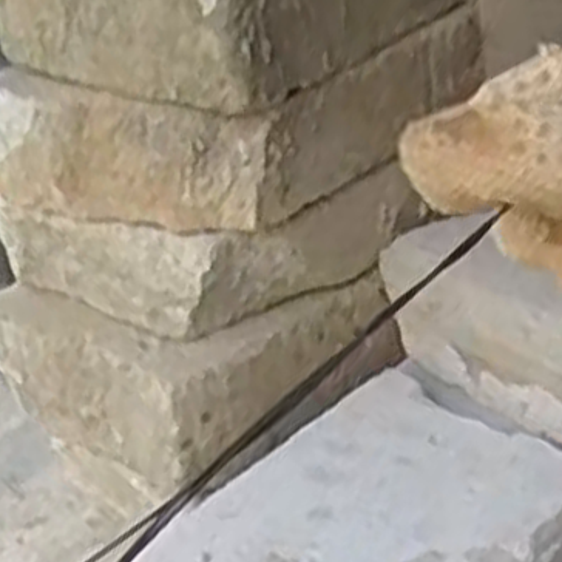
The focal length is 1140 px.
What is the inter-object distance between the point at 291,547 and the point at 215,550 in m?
0.046

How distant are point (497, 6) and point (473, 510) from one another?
3.887ft

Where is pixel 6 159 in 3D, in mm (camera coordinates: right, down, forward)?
(-172, -75, 762)

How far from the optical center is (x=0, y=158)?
0.766m

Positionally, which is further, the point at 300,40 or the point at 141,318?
the point at 141,318

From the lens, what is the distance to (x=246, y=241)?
72.1cm

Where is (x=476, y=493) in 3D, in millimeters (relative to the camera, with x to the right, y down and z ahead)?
(117, 127, 672)

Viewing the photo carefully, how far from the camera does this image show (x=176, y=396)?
721 mm

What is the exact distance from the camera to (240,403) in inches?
29.54

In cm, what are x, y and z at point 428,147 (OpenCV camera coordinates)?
(2.7, -2.4, 21.1)

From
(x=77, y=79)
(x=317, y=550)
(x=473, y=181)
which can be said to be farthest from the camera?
(x=77, y=79)

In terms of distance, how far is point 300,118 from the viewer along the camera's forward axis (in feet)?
2.319

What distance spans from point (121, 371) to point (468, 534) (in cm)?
25.6

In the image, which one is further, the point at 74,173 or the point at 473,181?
the point at 74,173

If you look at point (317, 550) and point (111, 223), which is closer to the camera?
point (317, 550)

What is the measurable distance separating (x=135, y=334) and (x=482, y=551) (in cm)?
27.9

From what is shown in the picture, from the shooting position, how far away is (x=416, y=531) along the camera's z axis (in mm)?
654

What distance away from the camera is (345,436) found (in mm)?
739

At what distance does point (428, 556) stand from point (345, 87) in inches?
11.62

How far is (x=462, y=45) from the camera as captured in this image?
80.9 centimetres

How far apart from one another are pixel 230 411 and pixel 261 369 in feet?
0.111

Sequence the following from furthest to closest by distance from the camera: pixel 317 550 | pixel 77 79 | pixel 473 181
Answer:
pixel 77 79
pixel 317 550
pixel 473 181

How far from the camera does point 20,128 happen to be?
2.437 feet
